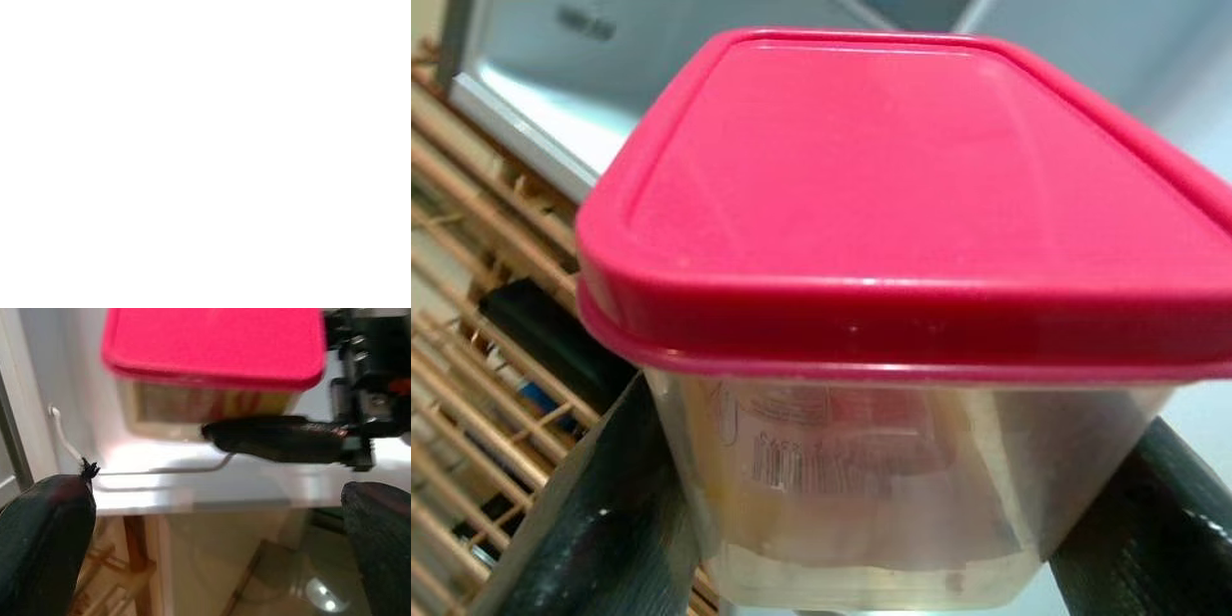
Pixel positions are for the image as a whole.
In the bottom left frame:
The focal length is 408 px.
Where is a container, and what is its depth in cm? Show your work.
Pixel: (213, 326)
Opposite edges: (101, 348), (325, 360)
Apparent span = sqrt((325 - 101)^2 + (360 - 348)^2) = 224 px
True span ≈ 9.3 cm
Depth = focal length * true span / apparent span = 408 * 9.3 / 224 = 16.9 cm
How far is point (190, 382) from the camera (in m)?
0.170
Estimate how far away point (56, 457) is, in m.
0.340
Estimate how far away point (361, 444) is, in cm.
17.8
